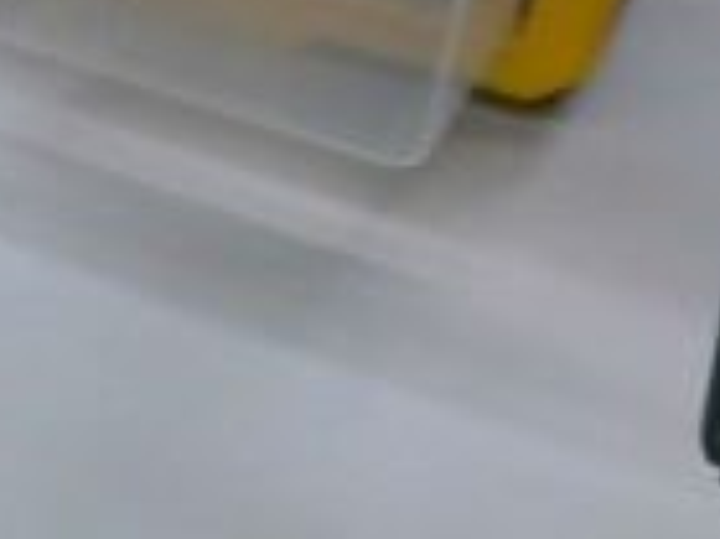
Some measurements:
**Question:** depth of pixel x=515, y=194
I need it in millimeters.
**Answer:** 281 mm

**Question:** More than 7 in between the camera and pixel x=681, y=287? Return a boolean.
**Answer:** True

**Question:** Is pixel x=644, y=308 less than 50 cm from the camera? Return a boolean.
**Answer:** True

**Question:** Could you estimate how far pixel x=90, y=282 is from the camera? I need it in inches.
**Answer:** 9.2 in

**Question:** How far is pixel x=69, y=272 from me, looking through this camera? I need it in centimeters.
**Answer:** 23.5 cm

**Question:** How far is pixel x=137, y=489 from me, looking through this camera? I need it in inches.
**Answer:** 7.7 in

